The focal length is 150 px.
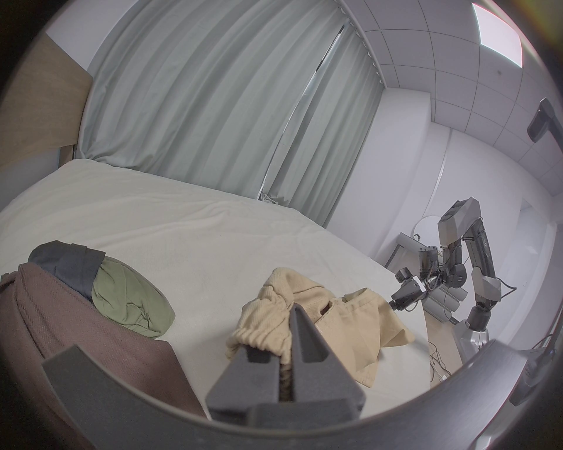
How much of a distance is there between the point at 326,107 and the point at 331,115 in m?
0.127

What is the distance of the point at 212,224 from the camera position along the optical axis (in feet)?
1.717

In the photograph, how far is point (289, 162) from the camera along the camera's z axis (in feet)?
4.555

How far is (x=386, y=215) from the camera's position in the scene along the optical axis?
189.7 cm

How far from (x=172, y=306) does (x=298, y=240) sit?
2.099 ft

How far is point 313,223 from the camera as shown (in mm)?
1421

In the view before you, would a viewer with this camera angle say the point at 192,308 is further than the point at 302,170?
No

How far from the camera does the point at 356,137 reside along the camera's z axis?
1.800 m

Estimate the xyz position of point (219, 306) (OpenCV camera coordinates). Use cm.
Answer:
(-11.1, 14.8, 24.4)

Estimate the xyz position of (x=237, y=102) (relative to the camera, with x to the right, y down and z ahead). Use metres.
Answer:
(-0.305, -0.860, 0.864)

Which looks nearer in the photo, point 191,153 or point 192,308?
point 192,308

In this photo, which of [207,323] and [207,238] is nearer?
[207,323]

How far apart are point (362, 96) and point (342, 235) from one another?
200.5 centimetres

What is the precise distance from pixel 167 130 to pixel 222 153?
1.357ft

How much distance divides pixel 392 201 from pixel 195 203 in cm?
232.4

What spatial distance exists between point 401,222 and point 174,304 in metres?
2.759

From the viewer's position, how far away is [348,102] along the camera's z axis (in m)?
1.415

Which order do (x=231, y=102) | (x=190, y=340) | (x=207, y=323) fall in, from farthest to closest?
1. (x=231, y=102)
2. (x=207, y=323)
3. (x=190, y=340)

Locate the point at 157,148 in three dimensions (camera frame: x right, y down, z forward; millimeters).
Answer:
(-754, -472, 705)

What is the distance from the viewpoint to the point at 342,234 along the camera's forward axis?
2.202 meters

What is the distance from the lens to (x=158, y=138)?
26.68 inches

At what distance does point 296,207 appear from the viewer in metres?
1.821

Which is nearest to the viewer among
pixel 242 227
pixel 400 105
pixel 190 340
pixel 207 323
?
pixel 190 340
